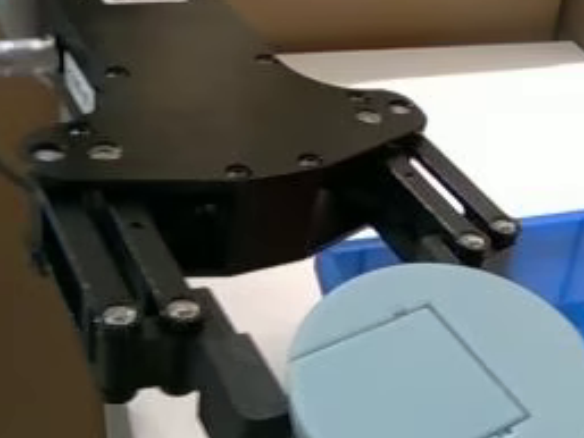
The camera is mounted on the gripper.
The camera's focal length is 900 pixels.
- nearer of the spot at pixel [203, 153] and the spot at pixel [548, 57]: The spot at pixel [203, 153].
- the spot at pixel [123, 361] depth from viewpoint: 15.0 cm.
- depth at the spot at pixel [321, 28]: 82.2 cm.
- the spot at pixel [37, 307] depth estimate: 87.5 cm.
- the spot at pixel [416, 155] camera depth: 20.2 cm.
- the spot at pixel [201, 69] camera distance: 20.8 cm.
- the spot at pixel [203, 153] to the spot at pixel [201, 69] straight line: 3.4 cm.
